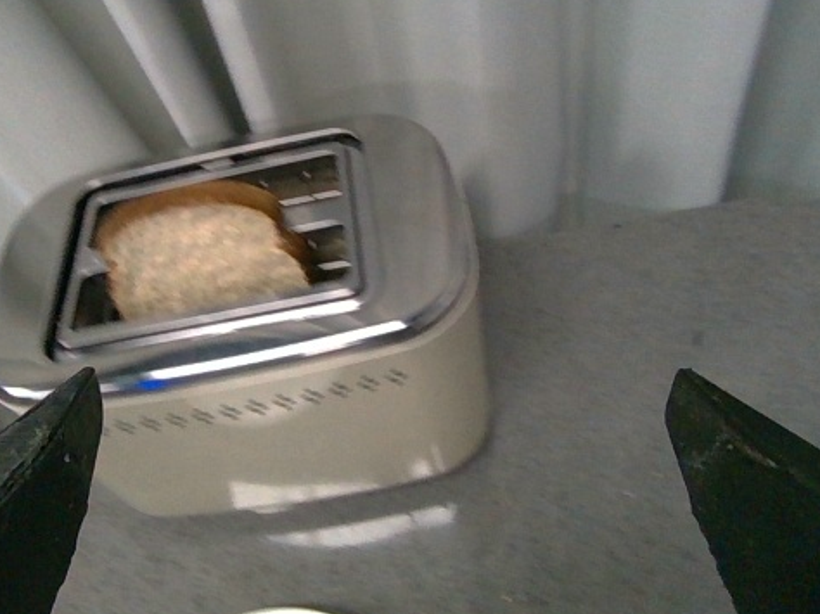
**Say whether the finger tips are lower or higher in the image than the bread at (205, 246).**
lower

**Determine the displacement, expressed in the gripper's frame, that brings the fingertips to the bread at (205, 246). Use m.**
left by 0.060 meters / down by 0.100 meters / forward by 0.204 meters

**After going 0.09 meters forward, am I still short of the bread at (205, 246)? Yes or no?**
yes

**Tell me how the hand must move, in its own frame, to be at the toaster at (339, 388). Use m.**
right by 0.004 meters / down by 0.151 meters / forward by 0.163 meters

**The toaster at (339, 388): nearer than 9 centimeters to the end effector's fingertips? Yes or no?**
no

